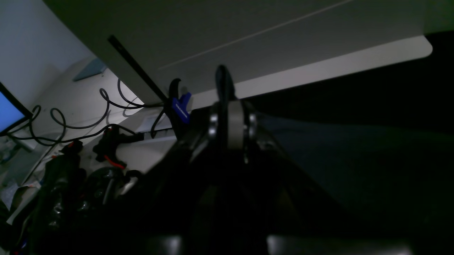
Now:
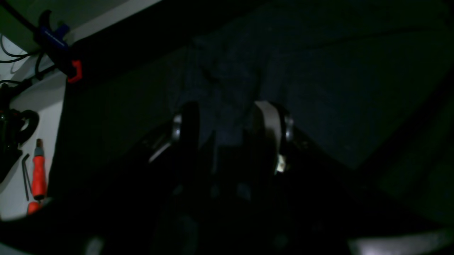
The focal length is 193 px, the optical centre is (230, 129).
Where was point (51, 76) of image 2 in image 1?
[164, 137]
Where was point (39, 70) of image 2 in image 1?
[155, 129]
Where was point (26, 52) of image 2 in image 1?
[143, 103]
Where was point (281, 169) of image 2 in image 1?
on the gripper
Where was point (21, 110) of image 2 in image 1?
[128, 166]
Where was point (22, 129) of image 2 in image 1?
[125, 189]
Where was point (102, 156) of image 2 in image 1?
out of view
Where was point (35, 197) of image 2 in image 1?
out of view
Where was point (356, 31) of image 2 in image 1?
out of view
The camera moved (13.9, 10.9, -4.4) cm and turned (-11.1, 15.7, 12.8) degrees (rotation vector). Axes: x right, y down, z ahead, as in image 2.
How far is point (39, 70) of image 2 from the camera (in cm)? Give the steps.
Same point in image 1: (155, 129)
Lens distortion: small
With the camera's turn undone = (155, 129) rotated by (11.1, -15.7, -12.8) degrees = (82, 115)
Shift in y = 115 - 70 = 45 px
Pixels from centre = 115 - 129 = -14 px
Depth = (focal length * move down - pixels from centre * move ahead) / shift = (193 * 10.9 - (-14) * (-4.4)) / 45 = (2103.7 - 61.6) / 45 = 2042.1 / 45 = 45.4 cm
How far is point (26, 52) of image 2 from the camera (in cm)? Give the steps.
Same point in image 1: (143, 103)
Lens distortion: too large to triangulate
Depth: about 52.7 cm
